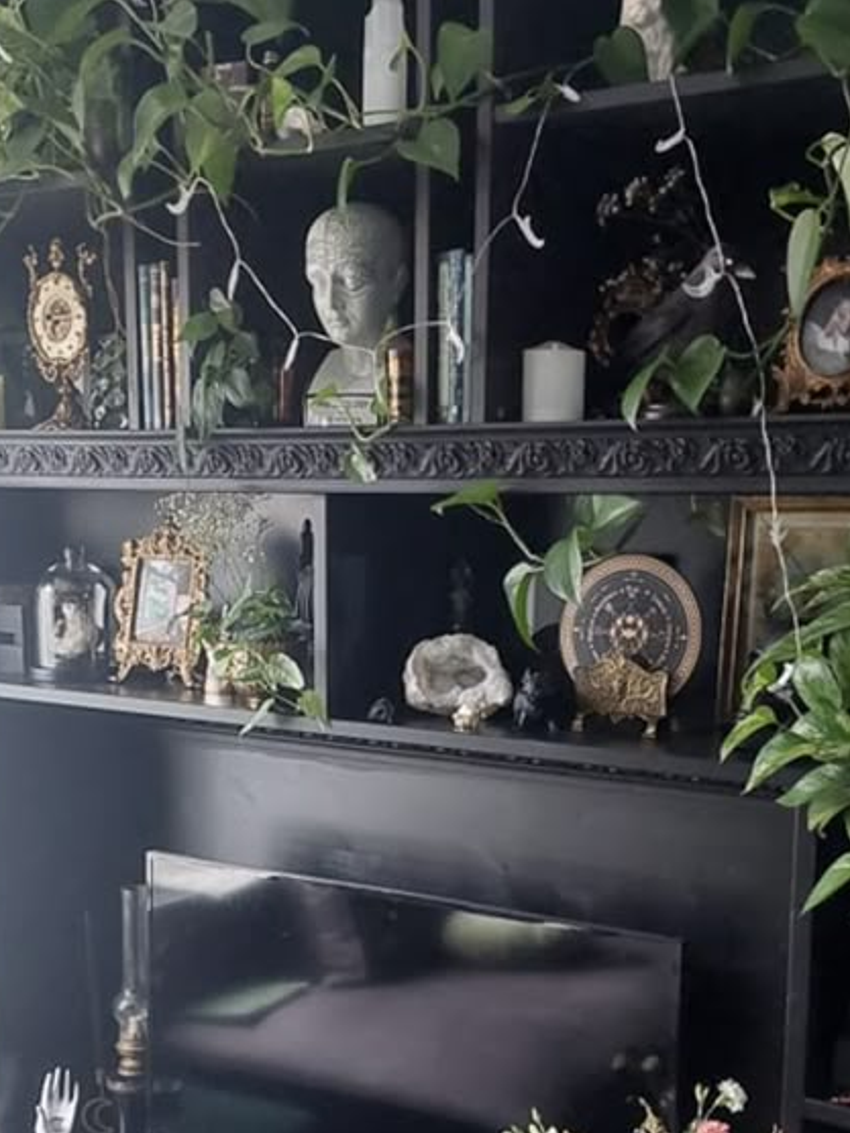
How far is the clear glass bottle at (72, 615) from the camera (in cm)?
234.2
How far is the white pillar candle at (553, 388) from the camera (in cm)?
177.9
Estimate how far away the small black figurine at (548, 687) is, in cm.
188.3
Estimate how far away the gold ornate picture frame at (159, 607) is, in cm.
226.6
